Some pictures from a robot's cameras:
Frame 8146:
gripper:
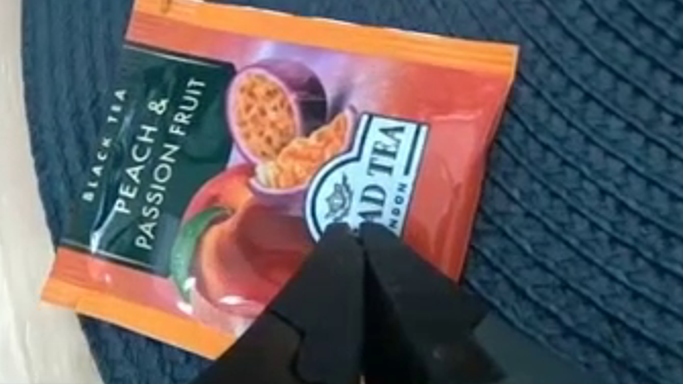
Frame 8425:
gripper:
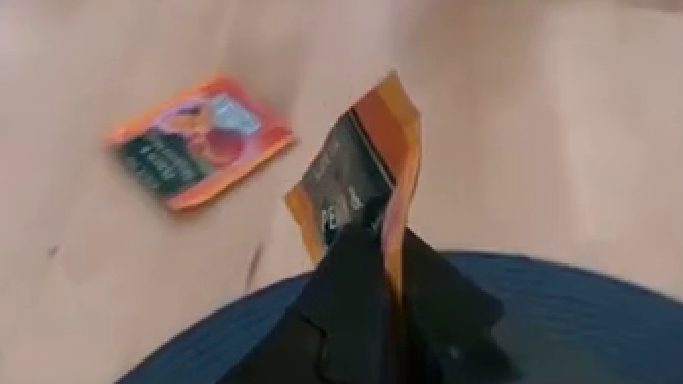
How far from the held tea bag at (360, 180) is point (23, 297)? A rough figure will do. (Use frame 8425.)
0.21 m.
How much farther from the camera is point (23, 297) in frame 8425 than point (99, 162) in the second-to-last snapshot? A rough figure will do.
0.15 m.
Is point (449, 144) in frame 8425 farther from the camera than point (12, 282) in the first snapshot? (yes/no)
Yes.
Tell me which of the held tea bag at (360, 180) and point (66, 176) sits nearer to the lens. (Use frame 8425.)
The held tea bag at (360, 180).
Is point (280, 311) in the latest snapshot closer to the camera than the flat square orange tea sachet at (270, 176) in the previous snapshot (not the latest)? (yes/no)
No.
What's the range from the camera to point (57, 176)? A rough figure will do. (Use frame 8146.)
0.13 m.
